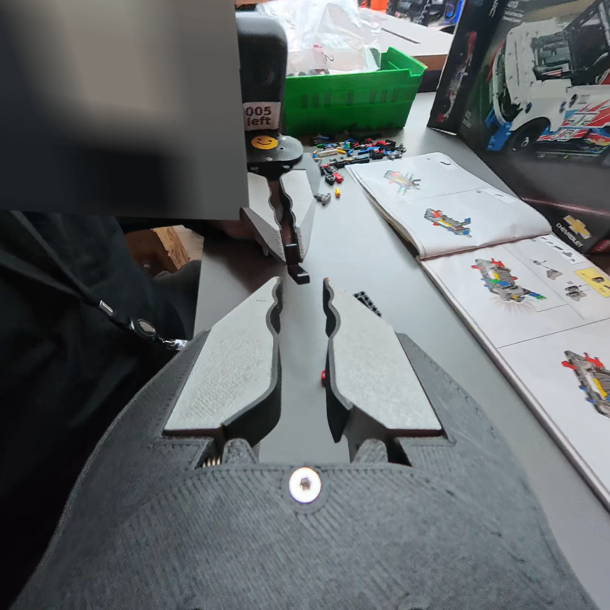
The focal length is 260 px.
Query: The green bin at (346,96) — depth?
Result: Approximately 51.6cm.
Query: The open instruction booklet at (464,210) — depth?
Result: Approximately 38.2cm.
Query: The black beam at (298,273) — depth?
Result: Approximately 18.7cm.
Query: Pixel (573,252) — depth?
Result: Approximately 32.5cm.
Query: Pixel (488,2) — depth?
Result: Approximately 42.4cm.
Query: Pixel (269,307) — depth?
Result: Approximately 10.8cm.
